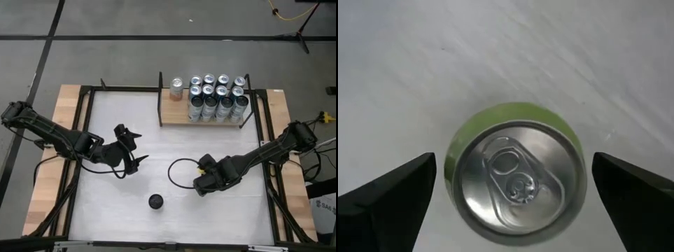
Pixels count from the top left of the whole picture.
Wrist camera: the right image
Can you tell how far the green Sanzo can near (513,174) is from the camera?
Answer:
approx. 0.094 meters
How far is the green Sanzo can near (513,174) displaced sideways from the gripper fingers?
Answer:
left by 0.004 meters
